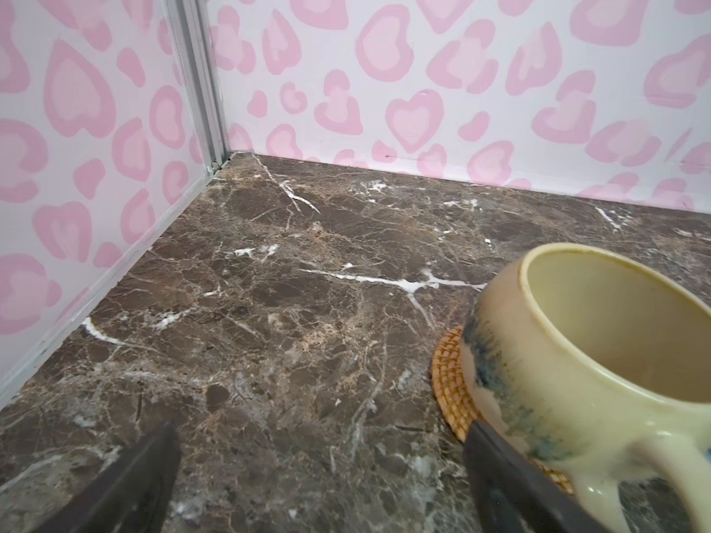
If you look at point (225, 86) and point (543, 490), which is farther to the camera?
point (225, 86)

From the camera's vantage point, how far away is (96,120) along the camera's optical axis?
0.266 meters

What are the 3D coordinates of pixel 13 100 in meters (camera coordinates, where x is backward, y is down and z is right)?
(-0.198, -0.120, -0.264)

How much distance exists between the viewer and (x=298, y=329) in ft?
0.766

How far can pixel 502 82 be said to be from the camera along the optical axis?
380mm

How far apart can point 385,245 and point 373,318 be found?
9.1cm

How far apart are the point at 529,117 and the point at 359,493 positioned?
1.401 ft

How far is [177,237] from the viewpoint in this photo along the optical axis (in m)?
0.290

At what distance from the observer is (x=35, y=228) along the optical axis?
8.88 inches

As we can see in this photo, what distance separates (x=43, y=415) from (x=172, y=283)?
117 millimetres

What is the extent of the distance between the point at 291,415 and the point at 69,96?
0.322 metres

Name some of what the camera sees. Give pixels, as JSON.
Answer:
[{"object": "rounded beige-yellow mug", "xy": [596, 351]}]

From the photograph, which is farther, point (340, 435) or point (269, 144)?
point (269, 144)

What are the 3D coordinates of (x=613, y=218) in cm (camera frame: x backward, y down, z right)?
(-38.8, -5.3, 29.6)

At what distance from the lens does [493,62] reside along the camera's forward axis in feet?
1.204

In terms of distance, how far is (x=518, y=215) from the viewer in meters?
0.375

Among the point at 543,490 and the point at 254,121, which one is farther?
the point at 254,121

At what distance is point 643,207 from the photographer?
0.411 m
